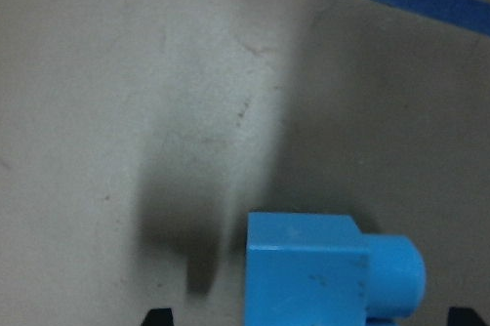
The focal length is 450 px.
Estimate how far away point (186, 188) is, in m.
0.163
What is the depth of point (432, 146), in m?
0.160
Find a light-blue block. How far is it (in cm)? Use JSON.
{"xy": [329, 285], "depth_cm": 13.2}
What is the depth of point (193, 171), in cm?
16.2
